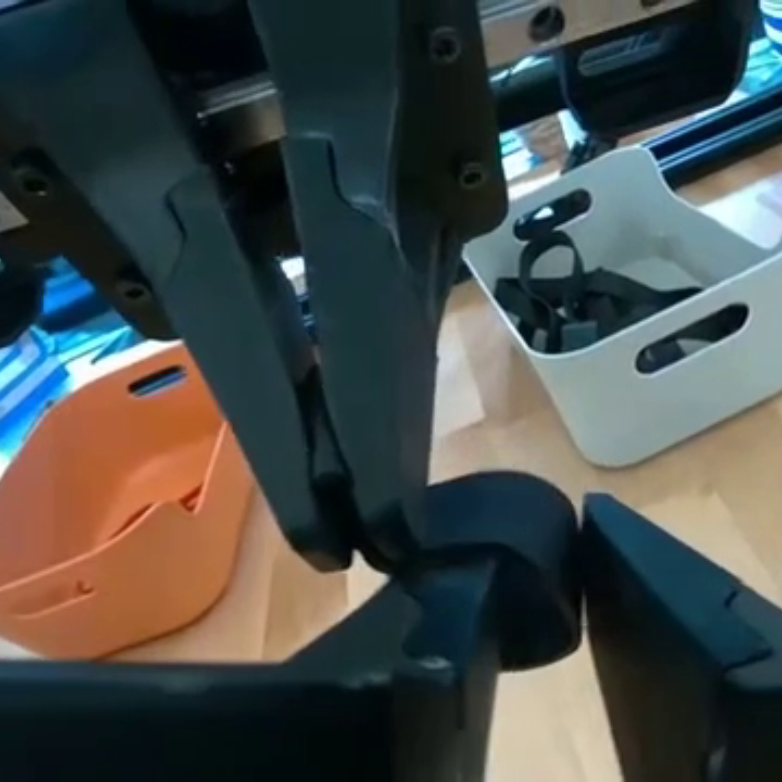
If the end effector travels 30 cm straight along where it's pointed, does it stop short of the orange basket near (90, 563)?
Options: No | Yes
No
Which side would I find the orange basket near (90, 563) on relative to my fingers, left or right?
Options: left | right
left
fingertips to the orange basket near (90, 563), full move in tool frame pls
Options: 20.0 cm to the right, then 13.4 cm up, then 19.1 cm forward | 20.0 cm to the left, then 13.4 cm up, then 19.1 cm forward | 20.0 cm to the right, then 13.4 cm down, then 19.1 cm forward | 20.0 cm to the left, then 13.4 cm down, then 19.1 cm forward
20.0 cm to the left, then 13.4 cm down, then 19.1 cm forward
